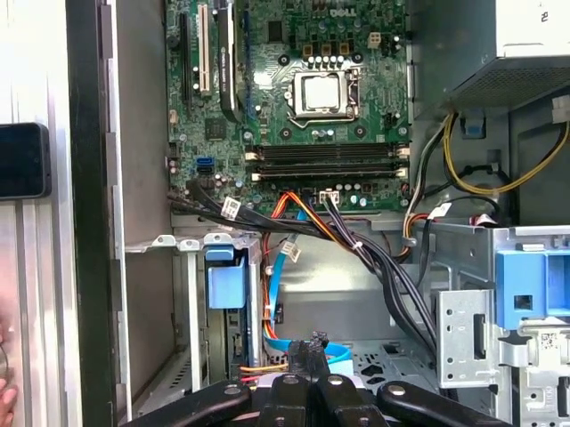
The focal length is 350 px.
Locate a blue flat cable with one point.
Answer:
[282, 343]

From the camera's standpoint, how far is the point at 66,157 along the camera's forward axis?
1.246ft

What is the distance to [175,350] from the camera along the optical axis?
364 millimetres

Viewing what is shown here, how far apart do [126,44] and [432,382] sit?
14.74 inches

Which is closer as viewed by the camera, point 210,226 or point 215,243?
point 215,243

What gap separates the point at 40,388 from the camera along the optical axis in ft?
1.277

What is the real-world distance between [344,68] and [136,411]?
0.347m

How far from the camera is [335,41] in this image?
1.168ft

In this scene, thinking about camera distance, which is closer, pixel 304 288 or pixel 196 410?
pixel 196 410

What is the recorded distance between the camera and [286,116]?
359 mm

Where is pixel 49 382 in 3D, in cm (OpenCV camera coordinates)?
(-26.3, 18.5, 38.9)

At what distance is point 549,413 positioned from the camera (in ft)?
0.715

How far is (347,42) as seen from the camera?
1.166 feet

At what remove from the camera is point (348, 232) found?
1.007 ft

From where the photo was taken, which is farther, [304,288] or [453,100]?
[304,288]

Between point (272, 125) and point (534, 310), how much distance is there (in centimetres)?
26.7

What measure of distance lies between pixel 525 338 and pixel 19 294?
0.474m

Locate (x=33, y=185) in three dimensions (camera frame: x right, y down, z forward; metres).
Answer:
(-0.265, -0.034, 0.367)
